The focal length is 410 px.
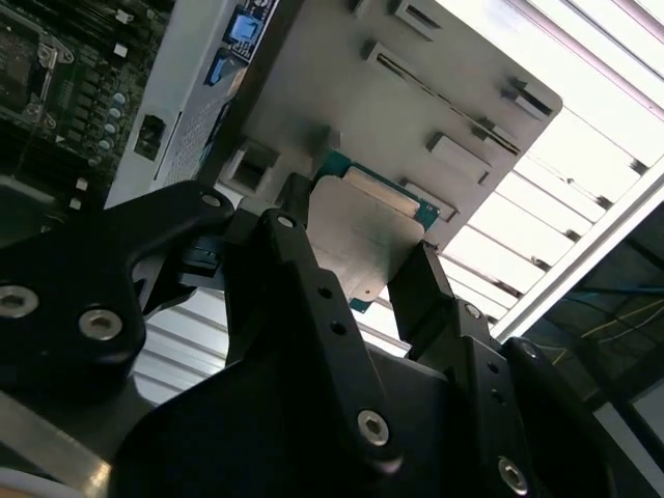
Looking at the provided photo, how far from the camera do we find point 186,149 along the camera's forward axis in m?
0.233

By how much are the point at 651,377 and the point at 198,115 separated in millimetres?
1545

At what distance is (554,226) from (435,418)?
37.2cm

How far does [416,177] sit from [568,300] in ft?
4.308

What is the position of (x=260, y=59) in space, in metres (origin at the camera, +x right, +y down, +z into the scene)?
(-0.052, -0.141, 0.307)

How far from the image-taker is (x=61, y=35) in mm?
294

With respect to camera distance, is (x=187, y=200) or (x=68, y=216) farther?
(x=68, y=216)

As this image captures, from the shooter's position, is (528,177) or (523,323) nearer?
(528,177)

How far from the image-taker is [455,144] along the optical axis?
13.12 inches

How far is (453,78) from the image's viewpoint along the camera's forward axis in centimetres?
32.0

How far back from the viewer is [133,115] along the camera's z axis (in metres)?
0.321

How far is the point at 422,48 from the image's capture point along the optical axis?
12.18 inches

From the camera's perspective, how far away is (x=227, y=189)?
372 millimetres

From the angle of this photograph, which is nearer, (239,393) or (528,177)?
(239,393)

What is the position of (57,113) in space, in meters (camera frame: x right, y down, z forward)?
(-0.215, -0.105, 0.320)

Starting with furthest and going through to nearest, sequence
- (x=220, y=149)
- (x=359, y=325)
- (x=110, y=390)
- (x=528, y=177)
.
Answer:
(x=359, y=325), (x=528, y=177), (x=220, y=149), (x=110, y=390)

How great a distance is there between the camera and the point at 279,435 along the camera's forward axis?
2.52 inches

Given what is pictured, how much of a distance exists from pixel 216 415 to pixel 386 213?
0.092 metres

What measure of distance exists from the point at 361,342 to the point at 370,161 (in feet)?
0.954

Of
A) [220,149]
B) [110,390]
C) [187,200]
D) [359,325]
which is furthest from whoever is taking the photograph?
[359,325]

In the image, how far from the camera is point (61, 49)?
298 mm

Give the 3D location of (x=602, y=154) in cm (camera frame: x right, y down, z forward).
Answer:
(23.8, -8.1, 35.6)

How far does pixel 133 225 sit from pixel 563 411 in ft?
0.337
